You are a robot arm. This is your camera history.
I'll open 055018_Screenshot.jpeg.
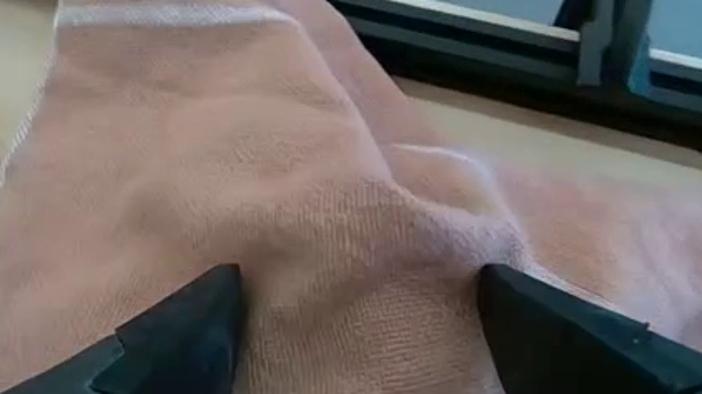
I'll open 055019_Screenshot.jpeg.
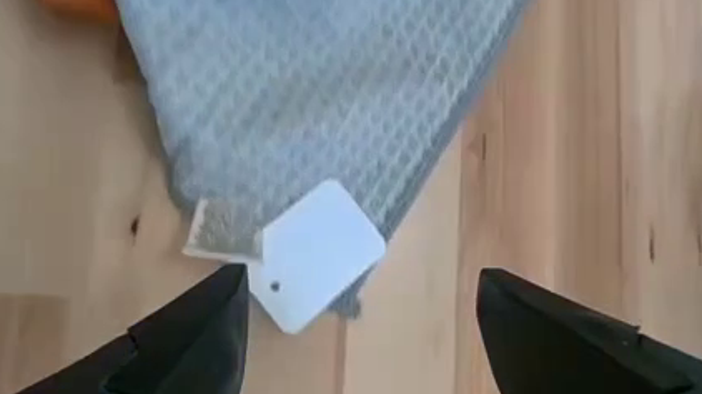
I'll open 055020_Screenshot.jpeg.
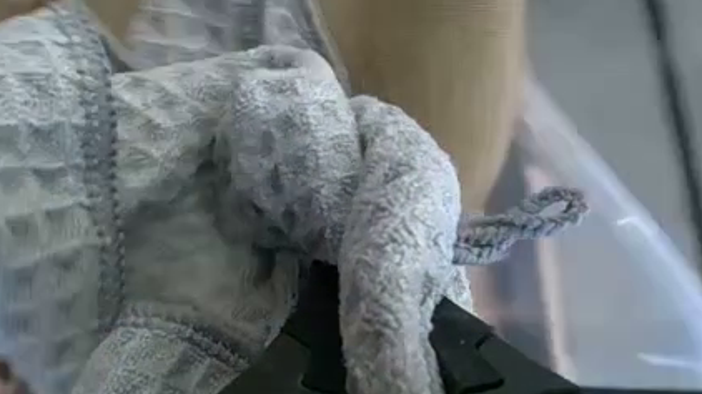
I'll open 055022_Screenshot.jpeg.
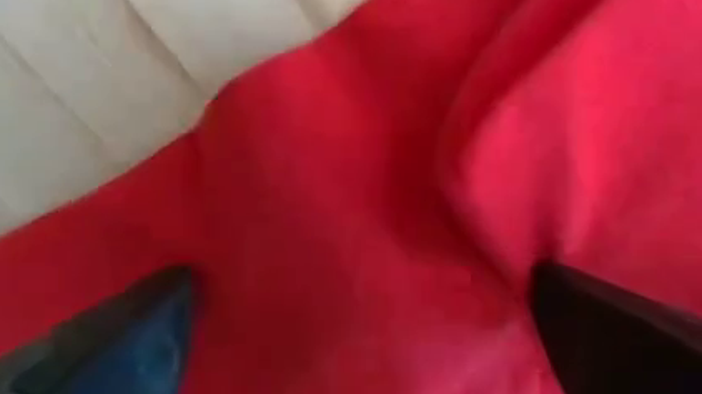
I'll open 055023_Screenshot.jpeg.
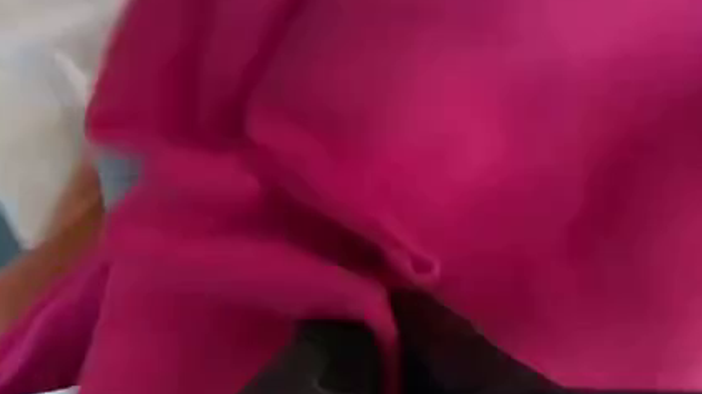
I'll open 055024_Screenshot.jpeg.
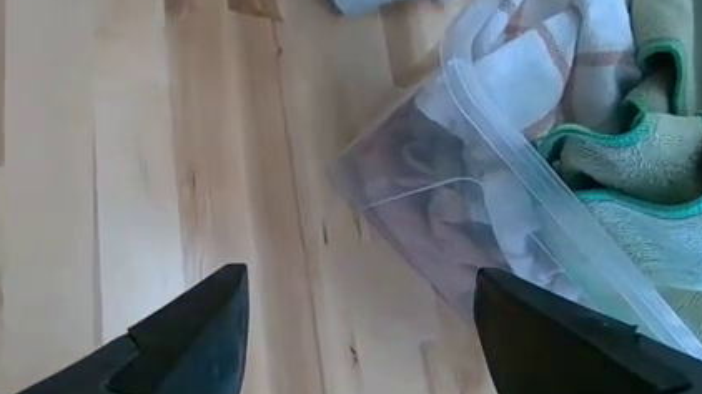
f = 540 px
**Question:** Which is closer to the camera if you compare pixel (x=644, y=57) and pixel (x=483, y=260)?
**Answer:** pixel (x=644, y=57)

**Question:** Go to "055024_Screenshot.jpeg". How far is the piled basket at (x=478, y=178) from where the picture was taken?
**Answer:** 28 centimeters

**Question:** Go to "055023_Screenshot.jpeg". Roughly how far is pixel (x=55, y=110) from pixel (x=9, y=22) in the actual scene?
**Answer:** 3 centimeters

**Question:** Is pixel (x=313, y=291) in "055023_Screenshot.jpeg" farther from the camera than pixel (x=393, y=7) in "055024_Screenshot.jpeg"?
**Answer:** no

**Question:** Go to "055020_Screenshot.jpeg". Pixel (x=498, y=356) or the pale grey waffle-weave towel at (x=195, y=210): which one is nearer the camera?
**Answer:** pixel (x=498, y=356)

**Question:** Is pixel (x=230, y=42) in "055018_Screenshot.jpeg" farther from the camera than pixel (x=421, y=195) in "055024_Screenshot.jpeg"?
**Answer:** no

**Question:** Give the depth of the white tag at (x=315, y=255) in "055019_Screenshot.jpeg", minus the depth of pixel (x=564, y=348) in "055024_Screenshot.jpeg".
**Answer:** 12 centimeters

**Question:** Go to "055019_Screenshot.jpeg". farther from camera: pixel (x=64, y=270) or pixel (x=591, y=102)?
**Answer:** pixel (x=591, y=102)

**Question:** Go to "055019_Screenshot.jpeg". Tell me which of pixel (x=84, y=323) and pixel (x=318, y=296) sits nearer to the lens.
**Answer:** pixel (x=84, y=323)

